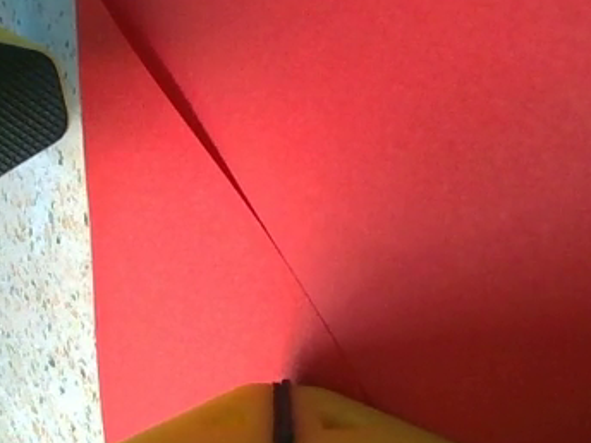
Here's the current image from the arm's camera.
Query: Depth to the sheet at [464, 98], please.
Result: 0.068 m
Query: Please report the distance between the lens and the spot at pixel [401, 59].
Result: 0.073 m
Query: How far back is the spot at pixel [42, 309] relative to the spot at pixel [359, 244], as seen by the camera?
Result: 0.097 m
Query: What's the camera's distance to the spot at pixel [560, 205]?
Result: 0.063 m
Query: Estimate the camera's range to the spot at pixel [481, 107].
Result: 0.067 m
Query: What distance is there between the spot at pixel [560, 205] and the sheet at [464, 98]?
Result: 0.014 m
Query: What is the distance between the spot at pixel [401, 59] and the spot at pixel [564, 321], measured point to point?
Result: 0.032 m
Query: Give the depth of the spot at pixel [564, 321] relative to the camera.
Result: 0.066 m
